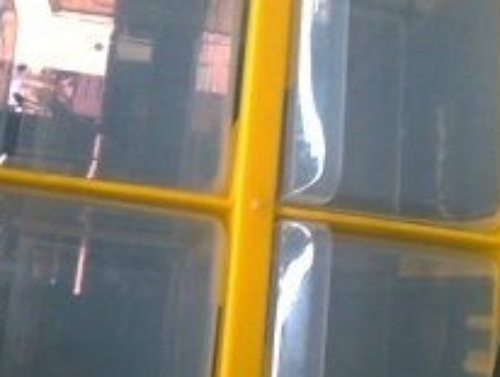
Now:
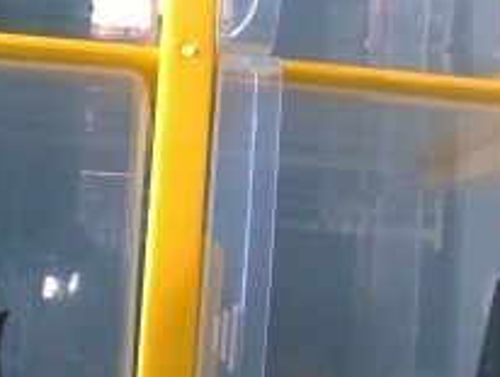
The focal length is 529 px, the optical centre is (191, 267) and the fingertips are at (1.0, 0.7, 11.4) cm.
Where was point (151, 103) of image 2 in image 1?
out of view
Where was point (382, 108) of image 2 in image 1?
[77, 207]
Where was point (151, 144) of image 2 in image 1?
out of view
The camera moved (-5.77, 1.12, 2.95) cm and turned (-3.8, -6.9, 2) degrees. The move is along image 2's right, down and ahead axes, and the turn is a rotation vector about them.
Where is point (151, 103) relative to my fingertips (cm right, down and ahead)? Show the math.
Match in image 1: out of view, so can't triangulate
Estimated depth: about 12.1 cm
Right of the camera = (x - centre x) * depth / focal length = (151 - 191) * 12.1 / 529 = -0.9 cm
Down from the camera = (y - centre y) * depth / focal length = (103 - 267) * 12.1 / 529 = -3.8 cm
Offset = (right, down, depth) - fingertips = (-0.9, -3.8, 12.1) - (1.0, 0.7, 11.4) = (-1.9, -4.5, 0.7) cm
Between the fingers? no
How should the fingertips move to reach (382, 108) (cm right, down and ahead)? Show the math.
Match in image 1: (77, 207)
Lens distortion: small
With the camera's turn undone = (77, 207) rotated by (3.8, 6.9, -2) degrees = (139, 175)
Parallax in x = 139 - 382 = -243 px
Pixels from centre = 139 - 191 = -52 px
Depth = (focal length * move right - pixels from centre * move ahead) / parallax = (529 * (-5.77) - (-52) * 2.95) / (-243) = (-3052.33 - (-153.4)) / (-243) = -2898.93 / (-243) = 11.9 cm
Right of the camera = (x - centre x) * depth / focal length = (382 - 191) * 11.9 / 529 = 4.3 cm
Down from the camera = (y - centre y) * depth / focal length = (108 - 267) * 11.9 / 529 = -3.6 cm
Offset = (right, down, depth) - fingertips = (4.3, -3.6, 11.9) - (1.0, 0.7, 11.4) = (3.3, -4.3, 0.5) cm
Between the fingers? no
